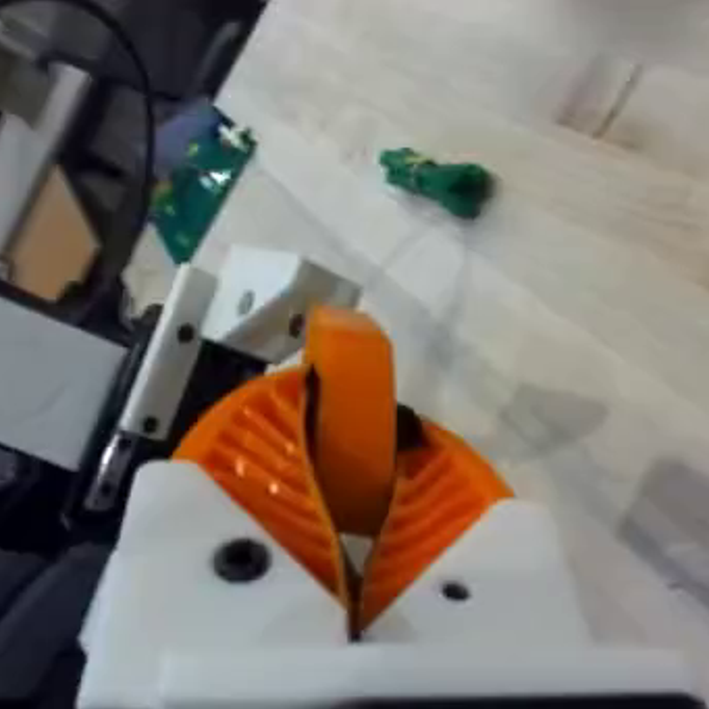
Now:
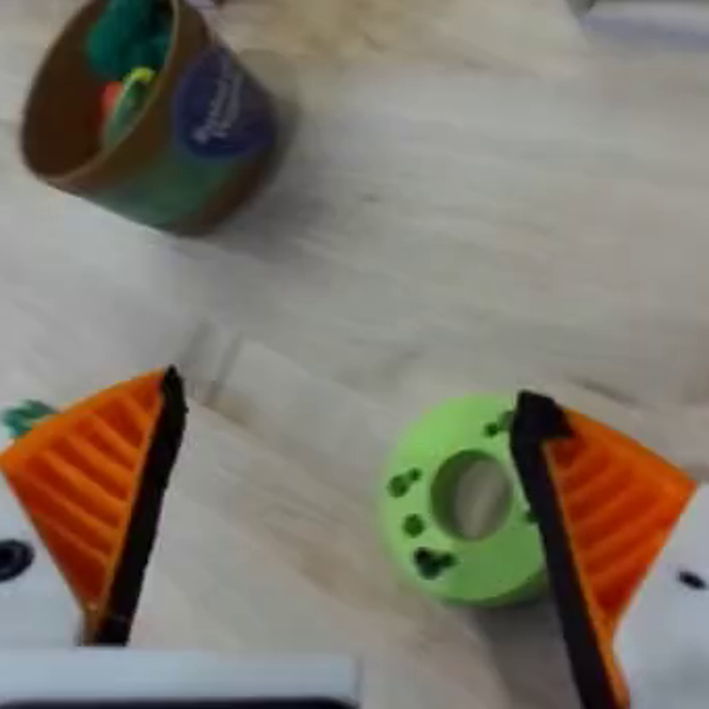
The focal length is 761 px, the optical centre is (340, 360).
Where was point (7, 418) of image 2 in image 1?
[384, 160]
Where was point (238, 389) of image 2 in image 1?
[636, 116]
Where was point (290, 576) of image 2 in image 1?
[683, 290]
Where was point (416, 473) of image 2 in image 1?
out of view
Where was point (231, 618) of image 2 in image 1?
[608, 331]
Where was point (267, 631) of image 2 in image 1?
[649, 341]
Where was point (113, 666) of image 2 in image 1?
on the gripper
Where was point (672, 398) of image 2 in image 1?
out of view
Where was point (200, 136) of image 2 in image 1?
out of view
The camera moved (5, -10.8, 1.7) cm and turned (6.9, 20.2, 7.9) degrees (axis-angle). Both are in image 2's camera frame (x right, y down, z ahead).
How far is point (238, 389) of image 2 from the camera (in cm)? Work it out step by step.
In image 1: (636, 116)
Lens distortion: small
Corrected for the turn = (636, 116) rotated by (-6.9, -20.2, -7.9) degrees = (324, 209)
Disparity in y = 209 - 389 = -180 px
Pixels from centre = 209 - 360 = -151 px
Depth = (focal length × move down - pixels from centre × move ahead) / disparity = (761 × (-10.8) - (-151) × 1.7) / (-180) = (-8218.8 - (-256.7)) / (-180) = -7962.1 / (-180) = 44.2 cm
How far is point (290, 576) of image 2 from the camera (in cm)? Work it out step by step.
In image 1: (683, 290)
Lens distortion: small
Corrected for the turn = (683, 290) rotated by (-6.9, -20.2, -7.9) degrees = (388, 360)
Disparity in y = 360 - 576 = -216 px
Pixels from centre = 360 - 360 = 0 px
Depth = (focal length × move down - pixels from centre × move ahead) / disparity = (761 × (-10.8) - 0 × 1.7) / (-216) = (-8218.8 - 0) / (-216) = -8218.8 / (-216) = 38.0 cm
